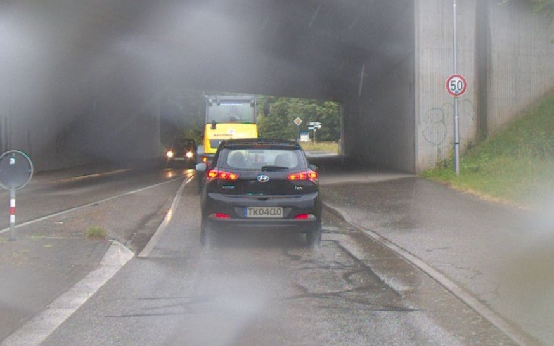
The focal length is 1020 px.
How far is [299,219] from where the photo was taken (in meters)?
13.6

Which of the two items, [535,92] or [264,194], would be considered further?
[535,92]

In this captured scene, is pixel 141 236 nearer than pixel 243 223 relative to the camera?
No

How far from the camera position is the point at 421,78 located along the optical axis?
34.0 meters

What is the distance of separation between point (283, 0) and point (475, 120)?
28.8 ft

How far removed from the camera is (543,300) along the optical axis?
9.42 m

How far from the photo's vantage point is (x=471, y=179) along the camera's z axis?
2538cm

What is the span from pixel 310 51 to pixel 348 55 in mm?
2836

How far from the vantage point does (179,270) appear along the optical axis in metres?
11.6

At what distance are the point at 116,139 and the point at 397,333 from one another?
49884 millimetres

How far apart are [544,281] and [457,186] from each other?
1494 centimetres

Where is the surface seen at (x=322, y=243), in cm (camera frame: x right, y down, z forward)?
(61, 91, 1383)

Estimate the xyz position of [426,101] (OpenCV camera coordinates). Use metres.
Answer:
(5.04, -2.27, 34.21)

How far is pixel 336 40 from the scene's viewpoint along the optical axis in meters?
51.1

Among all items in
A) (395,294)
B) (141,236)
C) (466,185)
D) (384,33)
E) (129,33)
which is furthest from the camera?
(129,33)

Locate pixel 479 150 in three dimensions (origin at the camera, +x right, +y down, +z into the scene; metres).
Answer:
(6.66, -0.71, 33.50)

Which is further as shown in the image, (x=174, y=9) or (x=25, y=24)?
(x=174, y=9)

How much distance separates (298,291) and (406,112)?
23996 millimetres

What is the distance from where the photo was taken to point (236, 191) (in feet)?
45.1

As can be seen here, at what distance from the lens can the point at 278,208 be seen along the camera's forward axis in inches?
541

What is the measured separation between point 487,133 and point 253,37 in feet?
62.7

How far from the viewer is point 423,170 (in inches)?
1339

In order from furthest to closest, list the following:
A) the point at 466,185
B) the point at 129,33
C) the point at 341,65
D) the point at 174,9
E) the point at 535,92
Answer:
1. the point at 341,65
2. the point at 129,33
3. the point at 174,9
4. the point at 535,92
5. the point at 466,185
